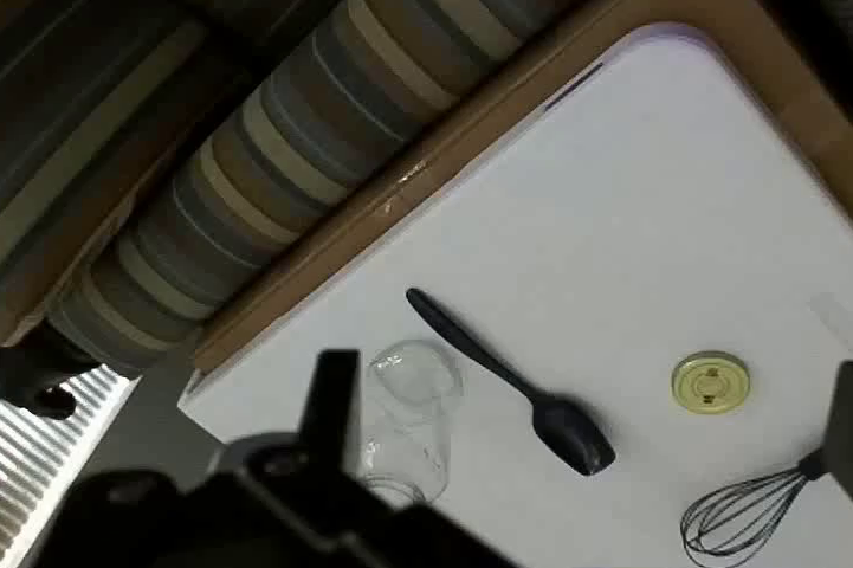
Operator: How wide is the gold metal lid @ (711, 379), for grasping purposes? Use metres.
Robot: 0.067 m
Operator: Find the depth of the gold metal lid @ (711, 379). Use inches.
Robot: 30.3 in
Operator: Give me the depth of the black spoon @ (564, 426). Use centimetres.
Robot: 80.2 cm
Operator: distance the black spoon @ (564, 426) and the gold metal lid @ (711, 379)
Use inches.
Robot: 5.4 in
